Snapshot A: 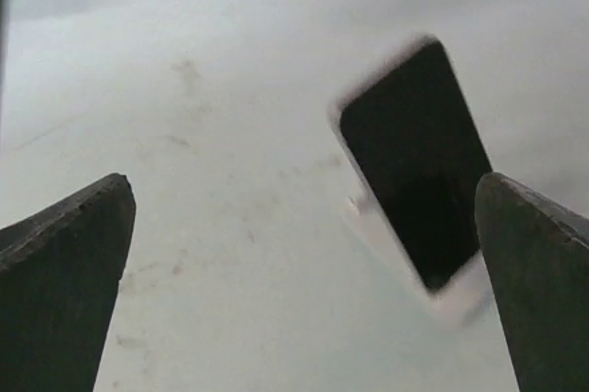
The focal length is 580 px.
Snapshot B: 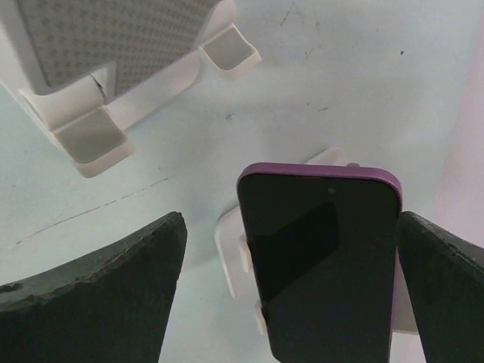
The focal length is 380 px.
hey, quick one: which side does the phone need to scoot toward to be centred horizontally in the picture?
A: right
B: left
B
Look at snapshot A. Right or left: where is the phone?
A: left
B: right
B
